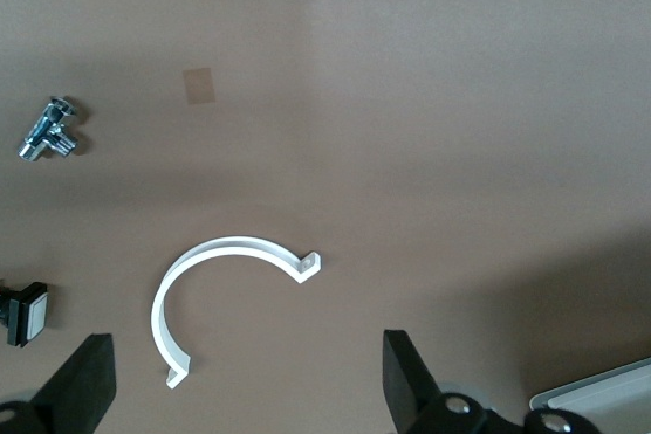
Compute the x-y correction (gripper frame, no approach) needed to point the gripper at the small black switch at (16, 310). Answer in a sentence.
The in-plane displacement from the gripper axis to the small black switch at (16, 310) amounts to 0.227 m to the left and 0.087 m down.

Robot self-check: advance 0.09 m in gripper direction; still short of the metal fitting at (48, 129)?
yes

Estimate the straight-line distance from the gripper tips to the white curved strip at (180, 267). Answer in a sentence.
The white curved strip at (180, 267) is 0.267 m away.

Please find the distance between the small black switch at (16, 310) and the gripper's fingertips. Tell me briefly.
About 0.337 m straight-line.

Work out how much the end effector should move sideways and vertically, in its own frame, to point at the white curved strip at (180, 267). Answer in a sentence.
In the tool frame, pointing the fingers straight at the white curved strip at (180, 267) calls for a shift of 0.081 m to the left and 0.051 m down.

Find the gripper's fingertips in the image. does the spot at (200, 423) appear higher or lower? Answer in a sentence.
The spot at (200, 423) is lower in the image.

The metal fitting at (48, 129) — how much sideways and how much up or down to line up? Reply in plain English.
Needs 0.183 m to the left and 0.076 m up to point at the metal fitting at (48, 129).

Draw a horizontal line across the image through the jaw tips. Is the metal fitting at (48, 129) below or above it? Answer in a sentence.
In the image, the metal fitting at (48, 129) is above the jaw tips.

